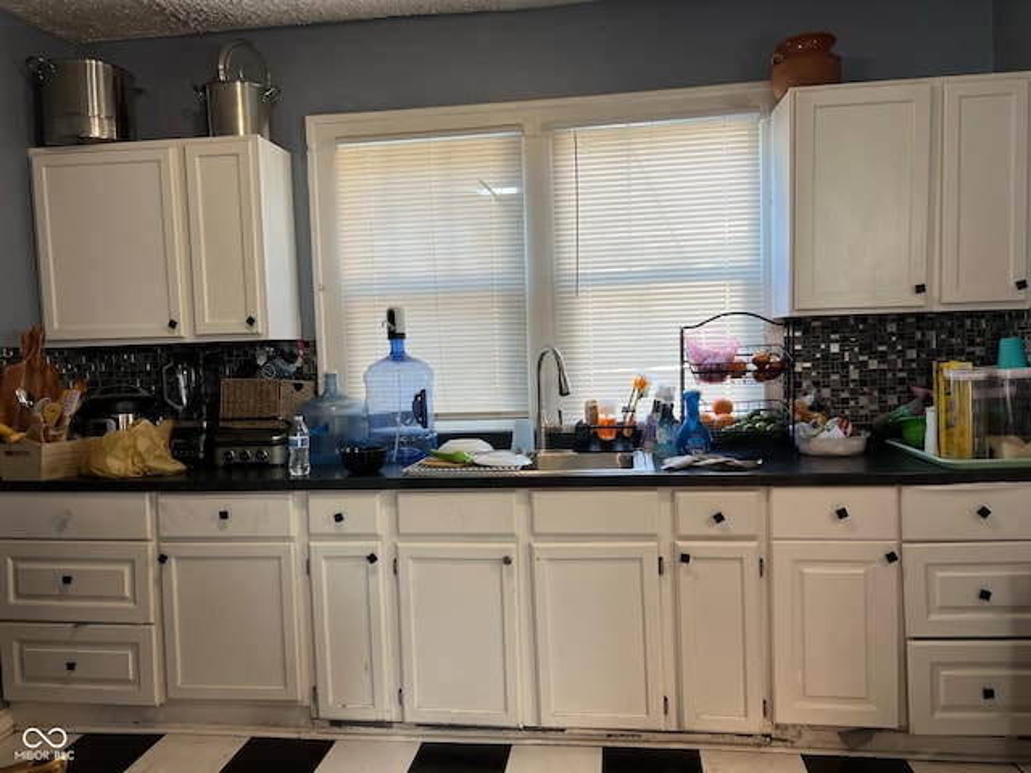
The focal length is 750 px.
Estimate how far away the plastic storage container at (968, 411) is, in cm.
224.3
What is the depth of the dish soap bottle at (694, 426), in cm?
255.5
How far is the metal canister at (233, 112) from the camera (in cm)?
279.5
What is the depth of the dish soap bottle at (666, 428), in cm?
259.8
